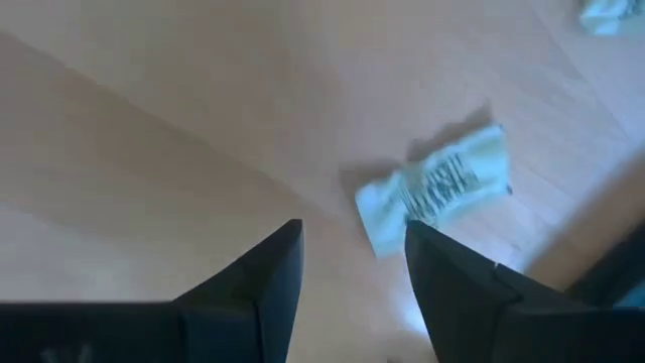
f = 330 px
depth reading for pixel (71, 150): 97mm
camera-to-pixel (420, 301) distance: 92mm
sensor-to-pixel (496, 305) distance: 59mm
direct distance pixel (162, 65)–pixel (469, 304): 98mm
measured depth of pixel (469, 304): 68mm
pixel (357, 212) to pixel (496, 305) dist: 72mm
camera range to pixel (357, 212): 127mm
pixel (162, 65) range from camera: 92mm
